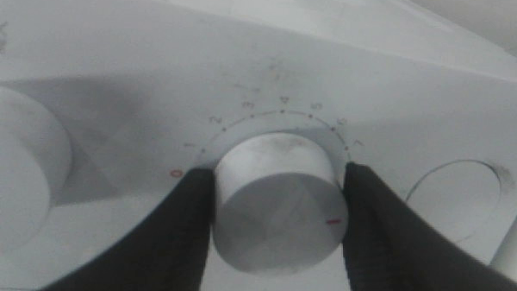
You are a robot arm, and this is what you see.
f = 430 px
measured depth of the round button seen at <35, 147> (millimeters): 94
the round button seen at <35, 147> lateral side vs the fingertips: left
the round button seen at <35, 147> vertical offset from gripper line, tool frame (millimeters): up 27
